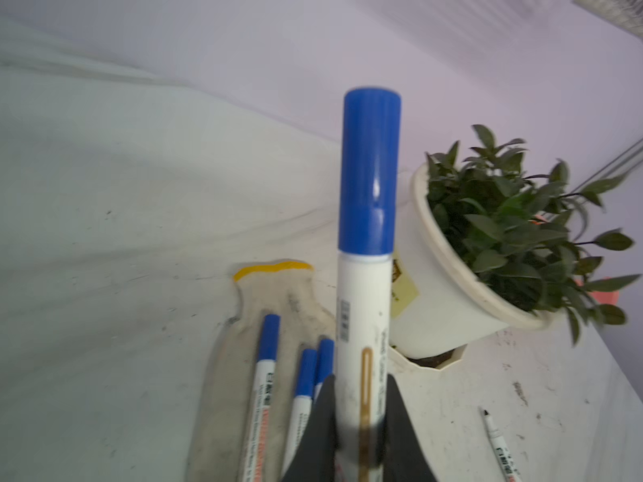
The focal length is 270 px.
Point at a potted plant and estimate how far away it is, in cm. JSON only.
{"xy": [492, 216], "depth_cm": 18.3}
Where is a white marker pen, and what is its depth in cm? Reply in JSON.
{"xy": [495, 437], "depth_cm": 28.4}
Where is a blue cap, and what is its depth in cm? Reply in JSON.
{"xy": [372, 106], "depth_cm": 5.7}
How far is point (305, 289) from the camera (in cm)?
26.9
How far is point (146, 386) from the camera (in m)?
0.181
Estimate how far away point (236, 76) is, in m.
0.369
